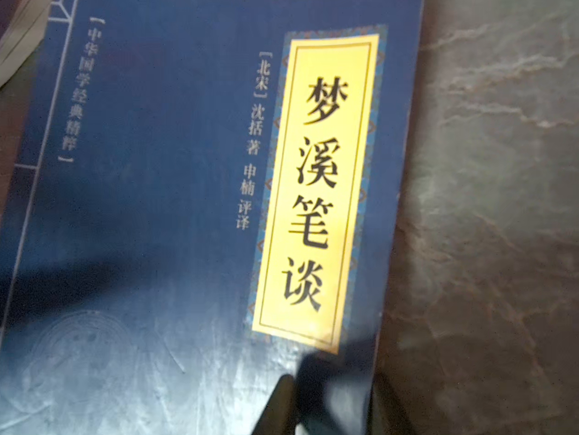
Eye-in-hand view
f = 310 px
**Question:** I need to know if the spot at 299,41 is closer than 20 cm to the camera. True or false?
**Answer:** true

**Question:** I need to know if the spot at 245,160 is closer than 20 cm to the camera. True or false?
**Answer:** true

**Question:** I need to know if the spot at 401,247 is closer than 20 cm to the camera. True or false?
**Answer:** true

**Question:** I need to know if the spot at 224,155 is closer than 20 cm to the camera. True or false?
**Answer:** true

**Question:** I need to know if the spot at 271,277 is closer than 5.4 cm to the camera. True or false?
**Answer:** false

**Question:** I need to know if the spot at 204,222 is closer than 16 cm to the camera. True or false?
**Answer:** true

